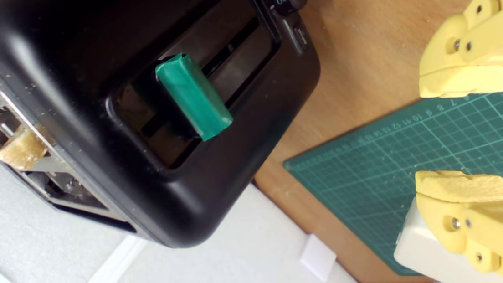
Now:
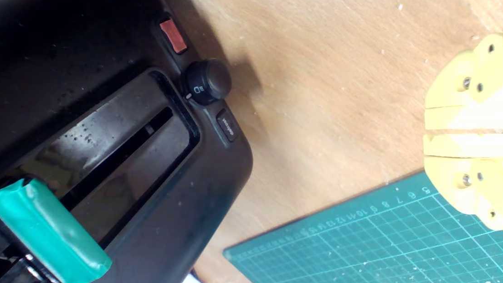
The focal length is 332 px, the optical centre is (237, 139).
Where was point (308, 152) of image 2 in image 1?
[371, 63]
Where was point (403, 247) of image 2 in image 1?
[453, 148]
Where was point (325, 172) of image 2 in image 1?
[385, 80]
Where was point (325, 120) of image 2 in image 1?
[390, 29]
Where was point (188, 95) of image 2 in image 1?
[272, 7]
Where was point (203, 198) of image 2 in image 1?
[282, 94]
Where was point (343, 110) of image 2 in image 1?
[409, 18]
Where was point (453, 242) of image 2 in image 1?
[499, 141]
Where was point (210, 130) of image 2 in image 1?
[288, 38]
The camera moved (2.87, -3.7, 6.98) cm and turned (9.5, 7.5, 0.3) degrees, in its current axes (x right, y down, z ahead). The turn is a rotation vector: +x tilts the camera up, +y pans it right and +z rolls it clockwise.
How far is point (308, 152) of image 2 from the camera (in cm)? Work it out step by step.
Same point in image 1: (371, 63)
Lens distortion: small
Corrected for the turn = (371, 63) rotated by (-9.5, -7.5, -0.3) degrees = (320, 121)
Shift in y = 121 - 152 = -31 px
Pixels from centre = 121 - 139 = -18 px
Depth = (focal length · move down - pixels from centre · move ahead) / shift = (332 · (-3.7) - (-18) · 6.98) / (-31) = (-1228.4 - (-125.64)) / (-31) = -1102.76 / (-31) = 35.6 cm
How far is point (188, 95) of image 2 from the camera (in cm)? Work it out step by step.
Same point in image 1: (272, 7)
Lens distortion: small
Corrected for the turn = (272, 7) rotated by (-9.5, -7.5, -0.3) degrees = (227, 68)
Shift in x = 227 - 188 = 39 px
Pixels from centre = 227 - 237 = -10 px
Depth = (focal length · move right - pixels from centre · move ahead) / shift = (332 · 2.87 - (-10) · 6.98) / 39 = (952.84 - (-69.8)) / 39 = 1022.64 / 39 = 26.2 cm
